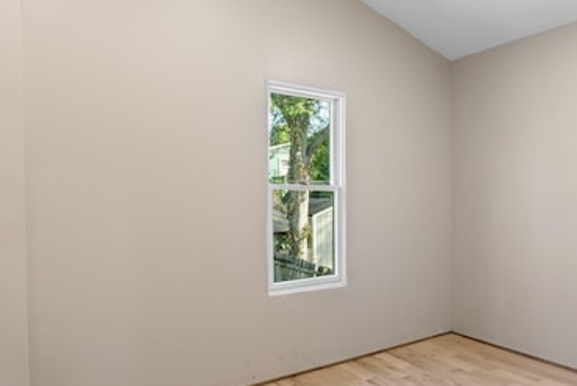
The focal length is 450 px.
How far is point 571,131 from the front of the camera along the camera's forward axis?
2953 mm

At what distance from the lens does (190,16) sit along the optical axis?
2.85 m

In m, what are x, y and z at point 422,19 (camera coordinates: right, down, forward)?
(1.09, -1.39, 3.47)

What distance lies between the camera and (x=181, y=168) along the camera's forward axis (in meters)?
2.82

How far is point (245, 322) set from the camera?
9.90 feet

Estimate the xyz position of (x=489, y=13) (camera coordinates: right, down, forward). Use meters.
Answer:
(1.50, -1.34, 3.14)

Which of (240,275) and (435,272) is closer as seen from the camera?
(240,275)

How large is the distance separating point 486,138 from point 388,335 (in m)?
1.84

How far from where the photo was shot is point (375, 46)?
3.55m

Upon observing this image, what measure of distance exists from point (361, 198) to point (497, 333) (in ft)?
5.33

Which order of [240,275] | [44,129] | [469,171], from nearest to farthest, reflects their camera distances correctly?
[44,129] < [240,275] < [469,171]

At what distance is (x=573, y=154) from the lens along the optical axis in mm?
2945

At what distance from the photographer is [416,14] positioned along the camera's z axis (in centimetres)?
344

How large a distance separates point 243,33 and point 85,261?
1.65 metres

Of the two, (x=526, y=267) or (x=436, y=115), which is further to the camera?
(x=436, y=115)

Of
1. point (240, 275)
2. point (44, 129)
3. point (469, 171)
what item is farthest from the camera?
point (469, 171)

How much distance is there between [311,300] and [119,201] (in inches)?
56.8

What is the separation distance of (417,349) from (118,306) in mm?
2298

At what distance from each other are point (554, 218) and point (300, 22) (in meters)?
2.35

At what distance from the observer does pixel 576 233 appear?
2.93m

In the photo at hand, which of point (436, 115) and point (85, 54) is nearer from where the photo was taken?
point (85, 54)

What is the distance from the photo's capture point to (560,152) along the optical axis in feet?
9.94

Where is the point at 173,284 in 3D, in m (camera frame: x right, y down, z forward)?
(-0.65, 0.54, 2.81)
